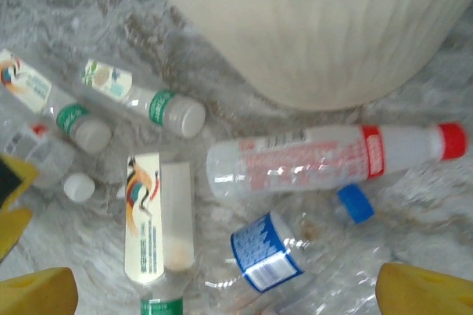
- In a horizontally flipped copy of this photo, which side of the blue-labelled bottle located at (266, 251) would the long-labelled bottle located at (156, 227) be on: right or left?
- right
- An arm moving in from the image's left side grabs the first object it reaches horizontally. Which is it, the long-labelled bottle located at (156, 227) or the blue-labelled bottle located at (266, 251)?
- the long-labelled bottle
